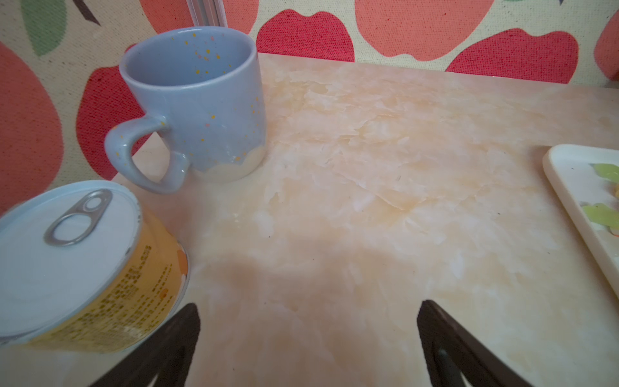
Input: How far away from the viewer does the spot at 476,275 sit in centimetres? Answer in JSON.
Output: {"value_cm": 15.7}
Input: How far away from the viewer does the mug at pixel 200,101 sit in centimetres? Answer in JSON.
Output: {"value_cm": 13.3}
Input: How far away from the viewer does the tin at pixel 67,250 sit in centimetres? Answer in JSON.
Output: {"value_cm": 10.4}
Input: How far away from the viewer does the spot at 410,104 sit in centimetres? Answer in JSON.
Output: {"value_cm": 28.4}
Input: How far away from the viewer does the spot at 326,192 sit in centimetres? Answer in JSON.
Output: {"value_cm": 20.0}
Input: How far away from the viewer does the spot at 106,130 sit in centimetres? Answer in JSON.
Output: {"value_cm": 24.8}
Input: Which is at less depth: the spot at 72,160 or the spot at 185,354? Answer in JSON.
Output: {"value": "spot at 185,354"}
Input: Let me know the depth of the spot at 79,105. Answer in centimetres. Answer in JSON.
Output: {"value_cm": 22.2}
